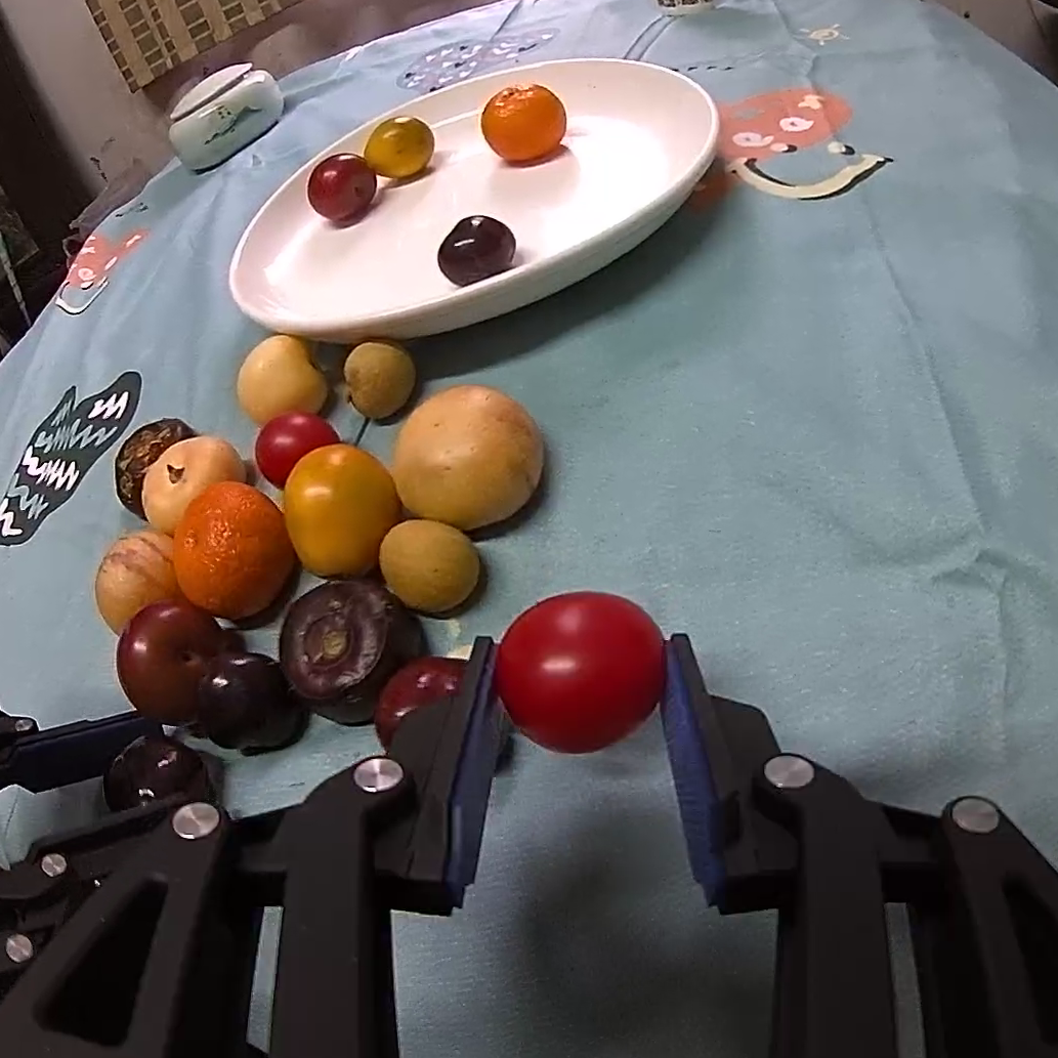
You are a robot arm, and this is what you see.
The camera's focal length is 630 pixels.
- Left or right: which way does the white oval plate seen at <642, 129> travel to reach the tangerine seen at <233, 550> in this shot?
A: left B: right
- A: left
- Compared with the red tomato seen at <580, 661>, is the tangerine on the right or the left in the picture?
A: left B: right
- A: left
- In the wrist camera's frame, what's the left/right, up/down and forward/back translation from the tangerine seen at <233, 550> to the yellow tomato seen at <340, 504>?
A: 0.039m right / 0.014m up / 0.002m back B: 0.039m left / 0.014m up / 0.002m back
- A: 0.039m right / 0.014m up / 0.002m back
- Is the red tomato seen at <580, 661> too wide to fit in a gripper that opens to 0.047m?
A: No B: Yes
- A: No
